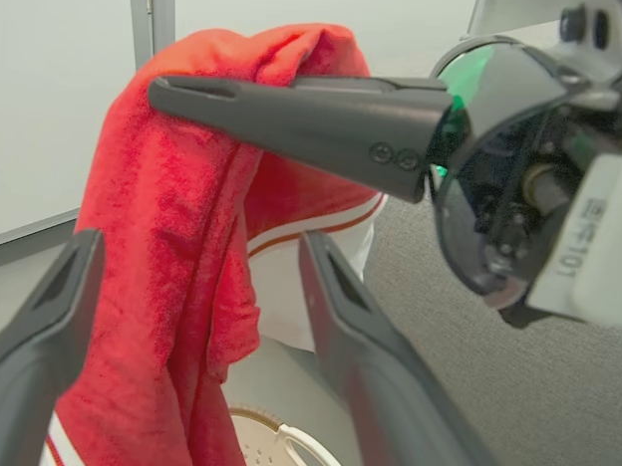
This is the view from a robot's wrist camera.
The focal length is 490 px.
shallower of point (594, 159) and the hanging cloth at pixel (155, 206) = point (594, 159)
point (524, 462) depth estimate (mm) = 479
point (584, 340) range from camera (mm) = 430
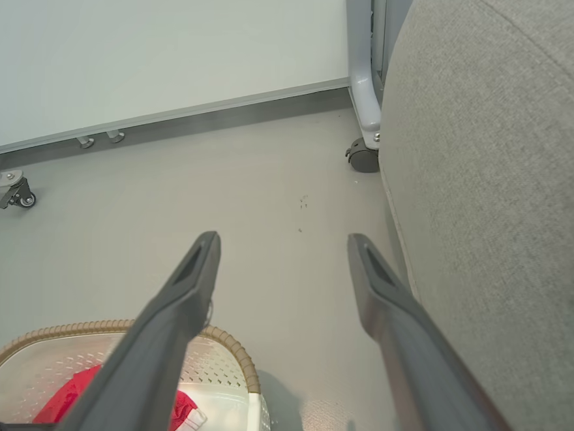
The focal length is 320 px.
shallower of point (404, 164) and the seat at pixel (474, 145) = seat at pixel (474, 145)
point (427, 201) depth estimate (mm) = 245
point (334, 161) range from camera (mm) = 605
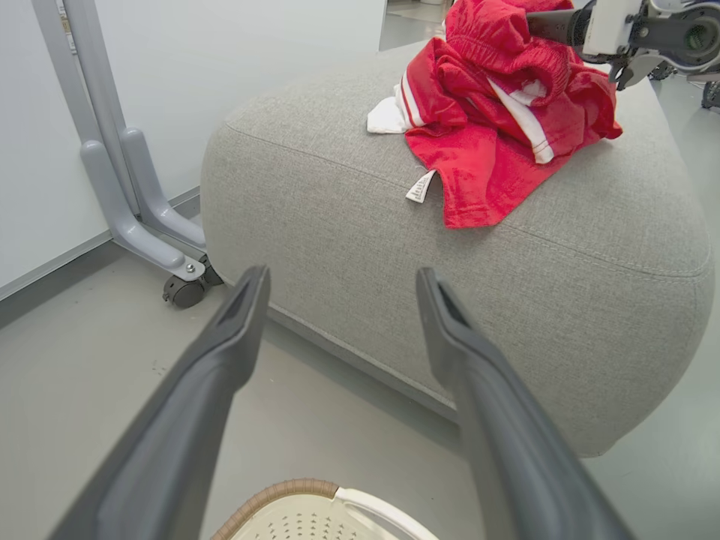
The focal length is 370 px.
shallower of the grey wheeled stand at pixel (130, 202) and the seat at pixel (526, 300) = seat
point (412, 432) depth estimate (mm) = 508
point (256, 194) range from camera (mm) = 398
